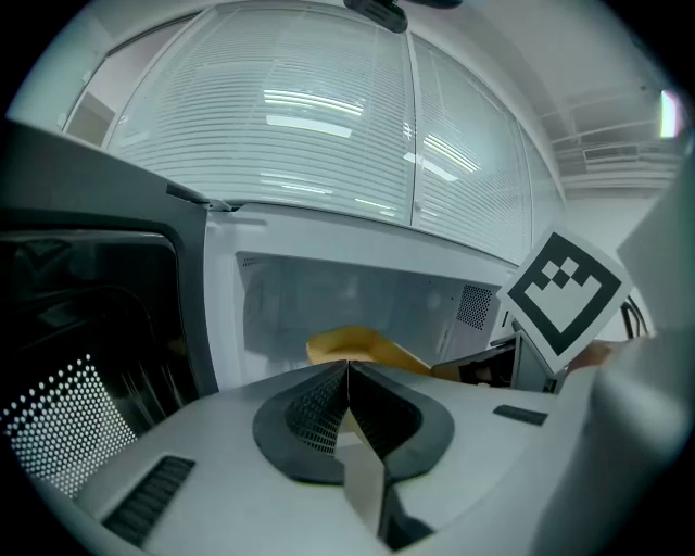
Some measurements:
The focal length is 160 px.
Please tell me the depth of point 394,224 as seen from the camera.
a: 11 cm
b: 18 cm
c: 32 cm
a

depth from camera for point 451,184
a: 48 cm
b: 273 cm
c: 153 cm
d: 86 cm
a

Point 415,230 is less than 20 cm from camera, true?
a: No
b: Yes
b

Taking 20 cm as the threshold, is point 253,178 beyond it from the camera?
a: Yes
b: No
a

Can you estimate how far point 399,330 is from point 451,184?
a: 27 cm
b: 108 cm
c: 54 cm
c

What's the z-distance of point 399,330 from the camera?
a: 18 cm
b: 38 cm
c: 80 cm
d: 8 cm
b

